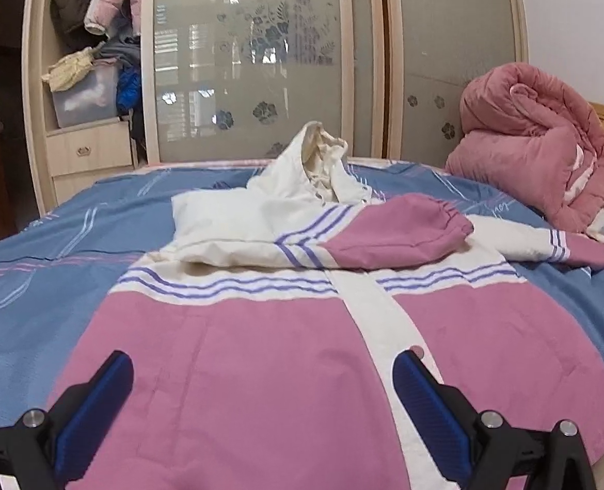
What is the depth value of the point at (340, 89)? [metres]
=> about 1.150 m
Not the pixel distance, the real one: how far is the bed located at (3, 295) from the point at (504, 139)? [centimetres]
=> about 128.2 cm
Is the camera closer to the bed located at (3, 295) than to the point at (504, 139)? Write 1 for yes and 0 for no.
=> 1
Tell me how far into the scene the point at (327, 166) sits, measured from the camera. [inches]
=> about 27.5 in
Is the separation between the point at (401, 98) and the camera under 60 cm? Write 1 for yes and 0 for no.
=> 0
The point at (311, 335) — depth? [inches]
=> about 9.9 in
